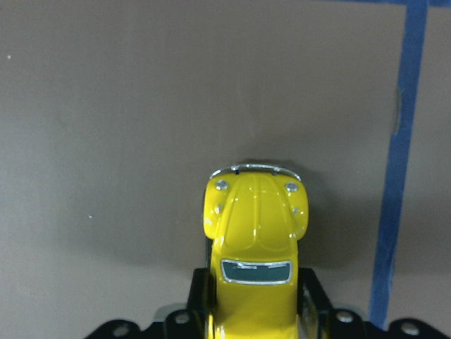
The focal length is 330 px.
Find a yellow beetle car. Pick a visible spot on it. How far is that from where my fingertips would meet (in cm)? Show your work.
Where the fingertips would meet: at (252, 288), depth ≈ 16.0 cm
Yellow beetle car: at (256, 205), depth ≈ 13.7 cm
Forward = object depth - fingertip depth = 13.7 - 16.0 = -2.3 cm
Right of the fingertips ≈ 0.0 cm
Down from the fingertips ≈ -4.3 cm
Straight-line distance = sqrt(forward^2 + right^2 + down^2) = sqrt((-2.3)^2 + 0.0^2 + (-4.3)^2) = 4.9 cm
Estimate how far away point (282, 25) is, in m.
0.150
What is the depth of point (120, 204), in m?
0.164
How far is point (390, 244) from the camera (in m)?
0.164
